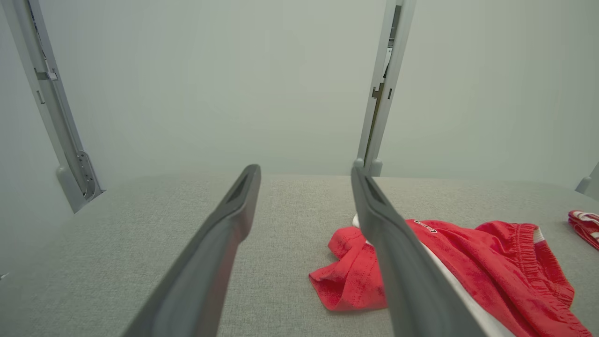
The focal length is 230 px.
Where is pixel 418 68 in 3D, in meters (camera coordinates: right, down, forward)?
(0.383, -0.300, 0.727)

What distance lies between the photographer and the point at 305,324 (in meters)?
0.213

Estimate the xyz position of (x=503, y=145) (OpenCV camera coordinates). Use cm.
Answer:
(79.5, -6.0, 86.2)

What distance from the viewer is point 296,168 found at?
86.4 centimetres

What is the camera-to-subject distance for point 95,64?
0.651 metres

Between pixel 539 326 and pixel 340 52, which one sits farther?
pixel 340 52

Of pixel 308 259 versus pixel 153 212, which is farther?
pixel 153 212

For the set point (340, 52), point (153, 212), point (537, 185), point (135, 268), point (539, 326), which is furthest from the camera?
point (340, 52)

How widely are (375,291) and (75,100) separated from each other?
970 mm

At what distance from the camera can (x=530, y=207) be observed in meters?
0.416

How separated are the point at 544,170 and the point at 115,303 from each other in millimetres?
1418

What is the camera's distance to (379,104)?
2.572 feet

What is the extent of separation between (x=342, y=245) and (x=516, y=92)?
93.9cm

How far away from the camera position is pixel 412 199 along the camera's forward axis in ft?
1.348

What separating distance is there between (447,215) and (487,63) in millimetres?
657

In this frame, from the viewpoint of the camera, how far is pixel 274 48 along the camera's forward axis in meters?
0.678

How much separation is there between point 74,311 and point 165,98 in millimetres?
646

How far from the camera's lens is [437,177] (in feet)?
3.000

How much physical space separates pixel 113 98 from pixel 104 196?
1.539 ft

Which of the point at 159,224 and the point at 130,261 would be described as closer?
the point at 130,261

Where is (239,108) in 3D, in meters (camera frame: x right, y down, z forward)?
(-0.197, -0.174, 0.748)

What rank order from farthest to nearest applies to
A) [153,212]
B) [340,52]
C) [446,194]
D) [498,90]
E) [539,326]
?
[498,90] > [340,52] > [446,194] > [153,212] > [539,326]

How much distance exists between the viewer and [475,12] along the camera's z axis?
2.160 ft
